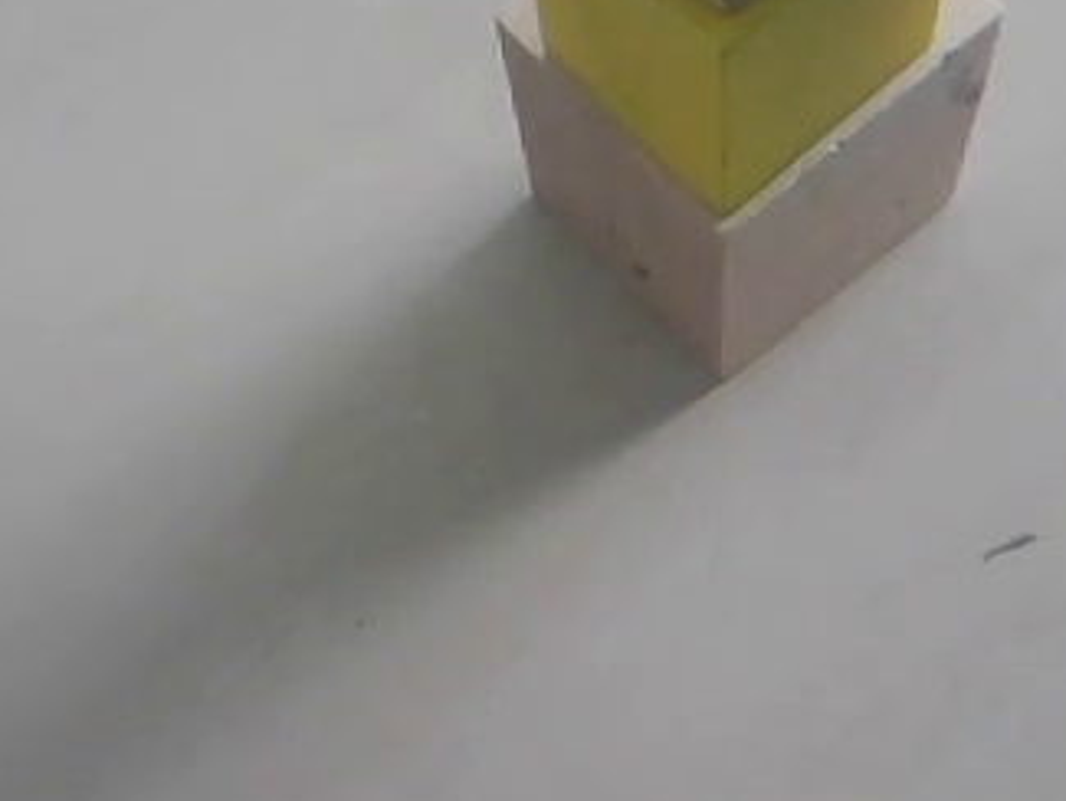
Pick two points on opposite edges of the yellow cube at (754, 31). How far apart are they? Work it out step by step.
Real span ≈ 8.1 cm
Edge pixels: (542, 31), (933, 31)
Span in the image = 933 - 542 = 391 px
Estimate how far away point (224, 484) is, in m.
0.427
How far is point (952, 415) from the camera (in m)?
0.405
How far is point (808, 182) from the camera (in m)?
0.351
